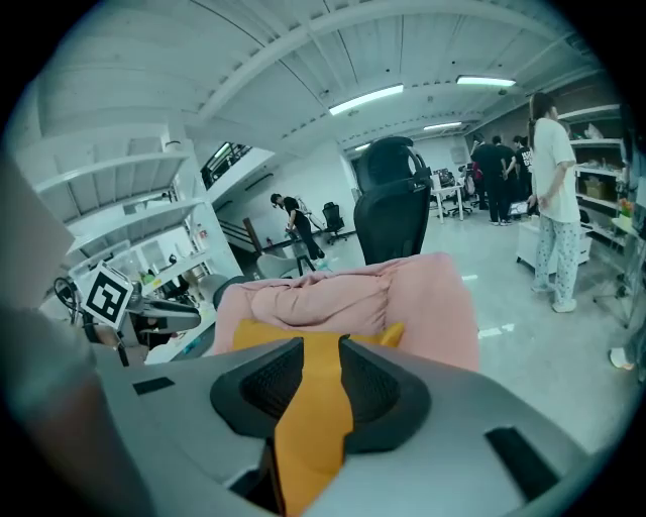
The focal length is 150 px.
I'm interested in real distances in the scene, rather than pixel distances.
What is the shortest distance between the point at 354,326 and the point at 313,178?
4649mm

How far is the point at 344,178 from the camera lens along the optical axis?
12.938 ft

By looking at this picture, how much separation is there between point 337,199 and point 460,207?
3.145 meters

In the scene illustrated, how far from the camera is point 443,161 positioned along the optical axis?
3408 millimetres

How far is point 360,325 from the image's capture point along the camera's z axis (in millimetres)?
276

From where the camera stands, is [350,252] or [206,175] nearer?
[350,252]

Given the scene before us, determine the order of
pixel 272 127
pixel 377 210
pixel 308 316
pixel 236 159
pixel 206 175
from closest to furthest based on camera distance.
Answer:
pixel 308 316, pixel 377 210, pixel 272 127, pixel 236 159, pixel 206 175

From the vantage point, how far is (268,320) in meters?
0.377

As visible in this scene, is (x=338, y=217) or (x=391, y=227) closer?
(x=391, y=227)

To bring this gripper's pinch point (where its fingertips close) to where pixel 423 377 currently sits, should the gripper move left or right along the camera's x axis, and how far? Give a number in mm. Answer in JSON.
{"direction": "right", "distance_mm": 53}

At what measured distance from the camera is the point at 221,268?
1404mm

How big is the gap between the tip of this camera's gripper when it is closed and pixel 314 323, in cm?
21.9

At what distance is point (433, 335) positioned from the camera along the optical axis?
178 millimetres

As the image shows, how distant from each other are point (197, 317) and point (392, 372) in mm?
298

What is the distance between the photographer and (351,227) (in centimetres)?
444.7

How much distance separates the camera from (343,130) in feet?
10.648

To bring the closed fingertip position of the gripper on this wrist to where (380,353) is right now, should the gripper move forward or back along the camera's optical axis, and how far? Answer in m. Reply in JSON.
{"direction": "back", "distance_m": 0.026}

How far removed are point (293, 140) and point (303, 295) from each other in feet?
13.340

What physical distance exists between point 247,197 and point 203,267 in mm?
4261

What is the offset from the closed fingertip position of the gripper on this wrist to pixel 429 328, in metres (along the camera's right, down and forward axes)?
(0.163, 0.041, 0.080)

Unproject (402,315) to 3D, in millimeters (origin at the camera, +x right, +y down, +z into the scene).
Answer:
(132, 85, 230)

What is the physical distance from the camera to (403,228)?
1.758 feet

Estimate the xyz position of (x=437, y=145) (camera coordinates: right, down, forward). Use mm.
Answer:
(3454, -3566, 3250)

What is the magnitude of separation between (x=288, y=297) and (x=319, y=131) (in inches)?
163.72

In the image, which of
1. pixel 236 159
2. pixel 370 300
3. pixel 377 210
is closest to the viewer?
pixel 370 300

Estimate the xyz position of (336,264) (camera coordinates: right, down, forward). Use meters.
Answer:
(0.268, -0.004, 2.935)
